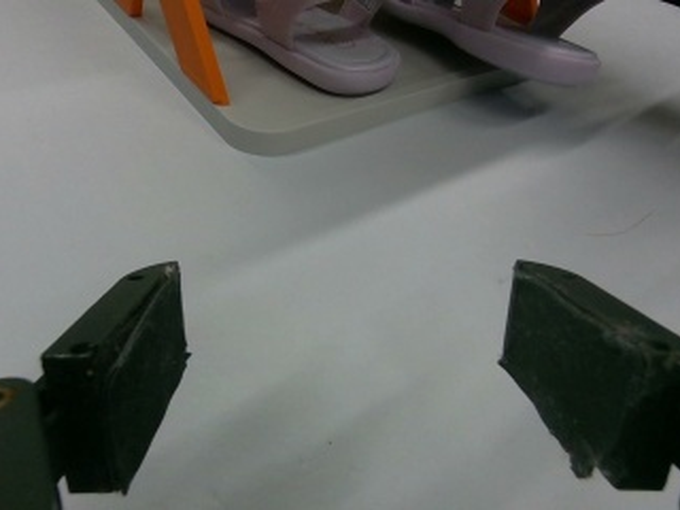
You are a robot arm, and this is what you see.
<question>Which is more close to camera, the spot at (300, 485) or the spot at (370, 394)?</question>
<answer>spot at (300, 485)</answer>
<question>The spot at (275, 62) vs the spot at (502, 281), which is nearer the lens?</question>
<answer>spot at (502, 281)</answer>
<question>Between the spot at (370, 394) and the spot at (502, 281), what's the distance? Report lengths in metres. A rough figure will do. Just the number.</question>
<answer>0.07</answer>
